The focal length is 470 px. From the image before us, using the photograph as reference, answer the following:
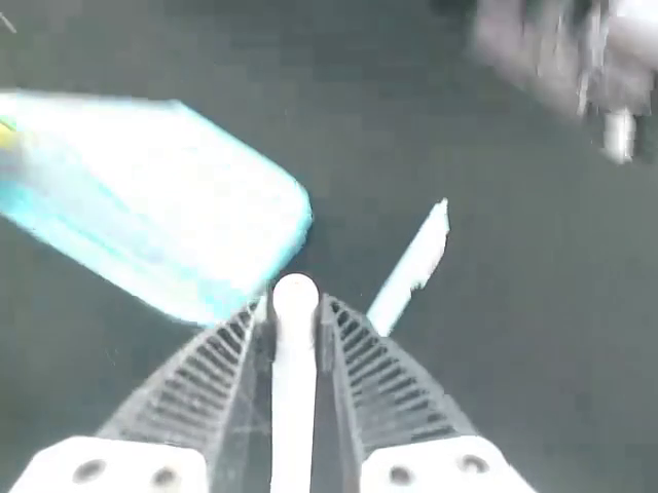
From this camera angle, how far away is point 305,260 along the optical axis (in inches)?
13.80

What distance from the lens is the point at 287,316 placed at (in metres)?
0.12

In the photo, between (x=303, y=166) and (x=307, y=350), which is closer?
(x=307, y=350)

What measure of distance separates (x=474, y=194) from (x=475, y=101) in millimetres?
97

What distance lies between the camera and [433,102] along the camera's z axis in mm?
422

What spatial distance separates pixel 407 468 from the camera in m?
0.07

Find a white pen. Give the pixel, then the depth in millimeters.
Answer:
(293, 390), 131 millimeters

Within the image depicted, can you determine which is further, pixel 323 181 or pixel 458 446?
pixel 323 181

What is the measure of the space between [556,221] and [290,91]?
0.25 metres

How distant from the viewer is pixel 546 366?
350 mm

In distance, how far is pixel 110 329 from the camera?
12.29 inches

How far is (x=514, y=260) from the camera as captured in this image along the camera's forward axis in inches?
14.86

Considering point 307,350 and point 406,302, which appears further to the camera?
point 406,302

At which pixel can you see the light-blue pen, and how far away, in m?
[411,269], 0.361 m

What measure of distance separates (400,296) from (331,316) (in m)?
0.24

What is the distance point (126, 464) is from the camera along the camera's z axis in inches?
2.88

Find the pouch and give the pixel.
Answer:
(154, 226)

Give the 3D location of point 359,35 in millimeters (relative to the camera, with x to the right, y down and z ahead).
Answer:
(33, -192, 437)

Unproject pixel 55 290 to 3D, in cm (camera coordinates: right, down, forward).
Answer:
(-18.1, 3.3, 31.5)
